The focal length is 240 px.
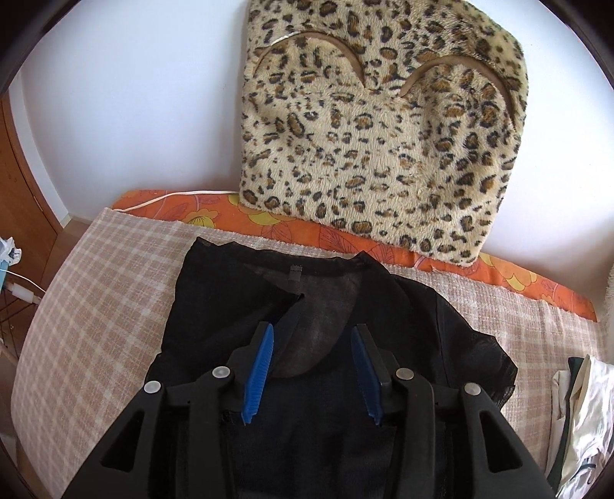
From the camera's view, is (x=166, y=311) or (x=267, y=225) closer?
(x=166, y=311)

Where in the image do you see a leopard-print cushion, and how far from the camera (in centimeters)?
(384, 134), 23.5 centimeters

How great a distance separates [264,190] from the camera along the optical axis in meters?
0.313

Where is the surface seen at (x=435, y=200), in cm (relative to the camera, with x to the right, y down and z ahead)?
(15.5, -8.0, 25.2)

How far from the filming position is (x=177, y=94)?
303 mm

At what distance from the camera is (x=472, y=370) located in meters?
0.181

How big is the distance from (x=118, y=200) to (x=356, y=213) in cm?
52.6

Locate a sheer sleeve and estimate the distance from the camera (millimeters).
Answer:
[484, 346], 197 millimeters

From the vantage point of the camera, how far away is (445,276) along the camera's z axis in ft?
0.889

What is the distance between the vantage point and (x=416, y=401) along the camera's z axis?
6.3cm

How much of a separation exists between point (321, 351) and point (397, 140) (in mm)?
245

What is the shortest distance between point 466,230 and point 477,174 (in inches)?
3.05

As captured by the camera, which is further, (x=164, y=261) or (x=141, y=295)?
(x=164, y=261)

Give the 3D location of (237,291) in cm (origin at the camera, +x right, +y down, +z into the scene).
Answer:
(-7.7, 2.6, 24.4)

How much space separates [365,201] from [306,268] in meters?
0.112

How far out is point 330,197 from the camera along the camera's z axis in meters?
0.294

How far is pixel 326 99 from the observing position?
23.0cm

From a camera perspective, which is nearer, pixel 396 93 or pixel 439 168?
pixel 396 93

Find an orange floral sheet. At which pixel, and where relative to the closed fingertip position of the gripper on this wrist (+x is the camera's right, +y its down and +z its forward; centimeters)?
(269,222), offset (-5.8, -9.9, 20.0)

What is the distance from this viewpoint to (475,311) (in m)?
0.238
